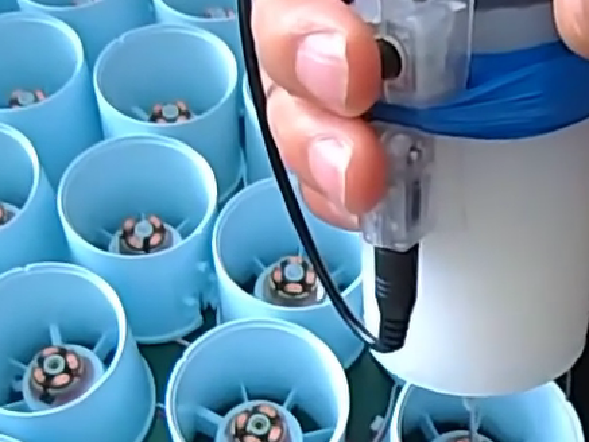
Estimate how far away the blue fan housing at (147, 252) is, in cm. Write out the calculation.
Edges: (140, 135), (140, 343)
Real size ≈ 7.2 cm
Size in the image = 343 − 135 = 208 px
Focal length ≈ 830 px
Distance = focal length × real size ÷ size in the image = 830 × 7.2 ÷ 208 = 28.7 cm
